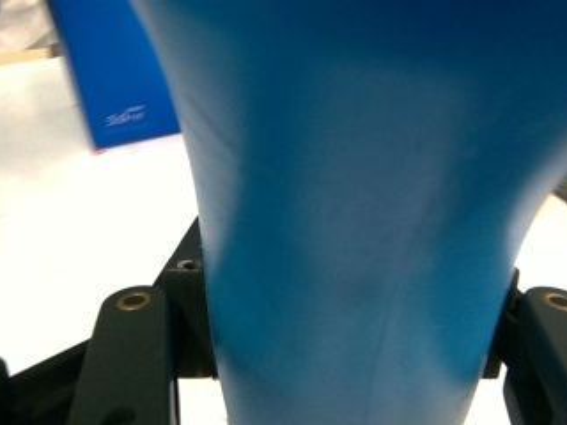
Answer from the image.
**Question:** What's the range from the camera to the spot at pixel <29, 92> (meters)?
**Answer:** Close to 0.447 m.

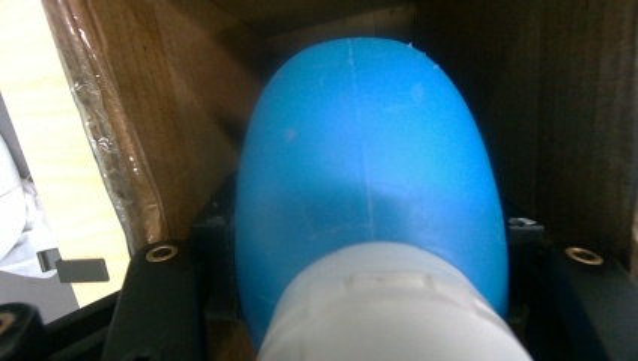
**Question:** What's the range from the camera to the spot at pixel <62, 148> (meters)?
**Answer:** Close to 0.254 m.

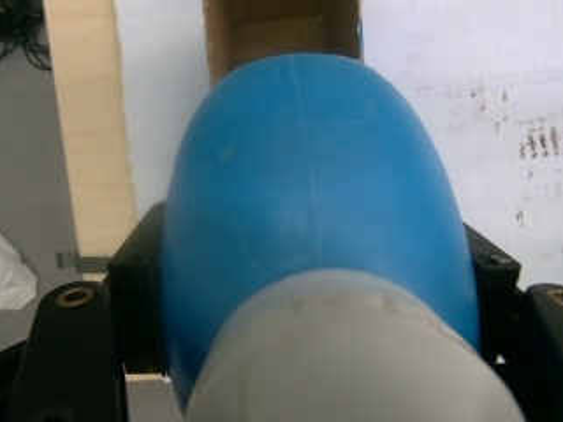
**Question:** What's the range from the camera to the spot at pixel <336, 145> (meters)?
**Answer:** Close to 0.078 m.

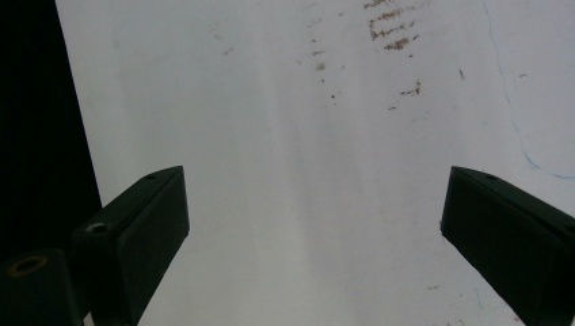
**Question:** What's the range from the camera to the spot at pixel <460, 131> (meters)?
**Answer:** Close to 0.199 m.

